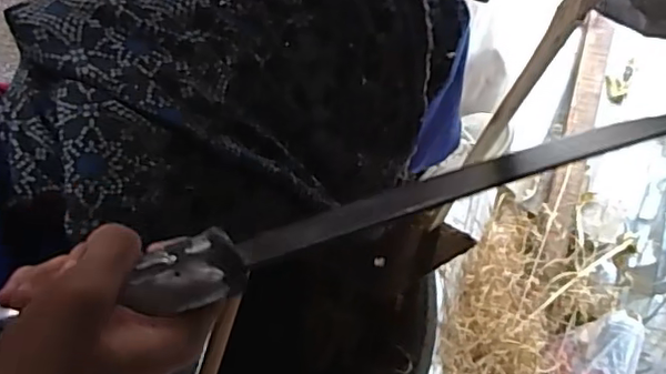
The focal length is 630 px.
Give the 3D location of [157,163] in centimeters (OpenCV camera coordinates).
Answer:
(-11.8, -1.6, 41.7)

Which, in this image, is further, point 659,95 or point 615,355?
point 659,95

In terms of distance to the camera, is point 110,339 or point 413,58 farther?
point 413,58

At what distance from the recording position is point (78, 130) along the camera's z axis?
1.352 feet

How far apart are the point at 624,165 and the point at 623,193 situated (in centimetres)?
5.4

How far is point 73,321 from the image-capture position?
0.796ft

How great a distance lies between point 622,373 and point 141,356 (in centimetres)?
95.3

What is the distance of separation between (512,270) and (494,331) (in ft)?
0.463

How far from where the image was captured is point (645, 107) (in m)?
1.240

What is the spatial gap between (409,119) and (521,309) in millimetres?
650

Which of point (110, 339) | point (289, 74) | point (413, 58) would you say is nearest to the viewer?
point (110, 339)

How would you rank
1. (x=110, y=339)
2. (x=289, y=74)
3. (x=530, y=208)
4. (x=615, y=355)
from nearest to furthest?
(x=110, y=339)
(x=289, y=74)
(x=615, y=355)
(x=530, y=208)

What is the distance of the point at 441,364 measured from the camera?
99.0 cm

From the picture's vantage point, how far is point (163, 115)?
415 millimetres

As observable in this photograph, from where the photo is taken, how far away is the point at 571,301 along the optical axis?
1106mm

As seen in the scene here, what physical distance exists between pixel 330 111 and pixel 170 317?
24.8 centimetres

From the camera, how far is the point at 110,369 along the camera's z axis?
25.0cm

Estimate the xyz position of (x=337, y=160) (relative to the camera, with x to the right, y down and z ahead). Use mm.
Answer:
(4, -21, 489)

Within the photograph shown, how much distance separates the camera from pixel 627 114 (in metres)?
1.258

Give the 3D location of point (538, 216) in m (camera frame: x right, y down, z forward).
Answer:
(0.375, 0.055, 1.162)

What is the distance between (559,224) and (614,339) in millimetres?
217

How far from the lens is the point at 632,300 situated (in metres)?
1.119
